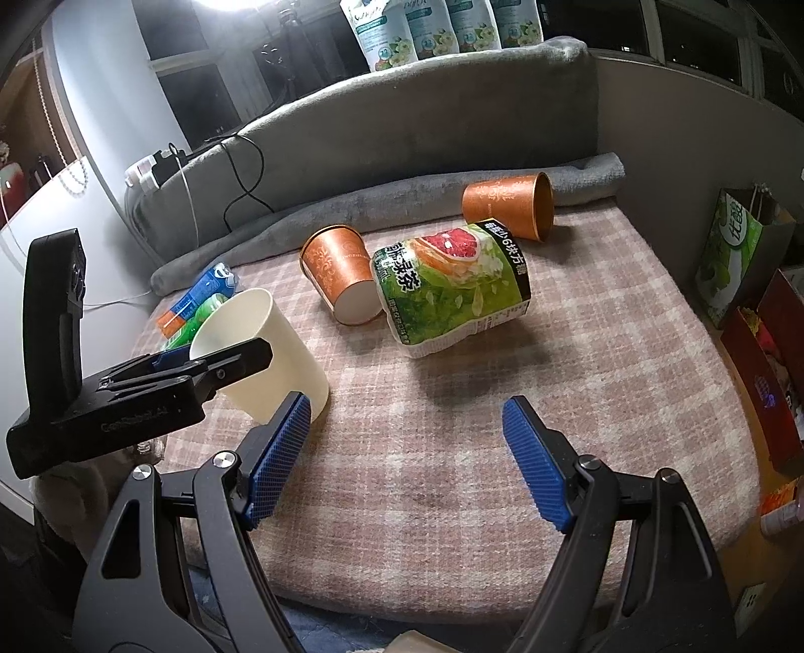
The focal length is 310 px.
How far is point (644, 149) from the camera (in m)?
0.282
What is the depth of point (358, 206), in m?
0.371
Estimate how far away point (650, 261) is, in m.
0.222
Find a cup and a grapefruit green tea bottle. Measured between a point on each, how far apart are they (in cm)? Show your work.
Cup: pixel (289, 372), depth ≈ 18.8 cm
Grapefruit green tea bottle: pixel (452, 287), depth ≈ 18.4 cm
Offset in the image plane ≈ 11.6 cm
Depth offset = 18.8 - 18.4 = 0.4 cm
Distance = √(offset in the image plane² + depth offset²) = √(11.6² + 0.4²) = 11.6 cm
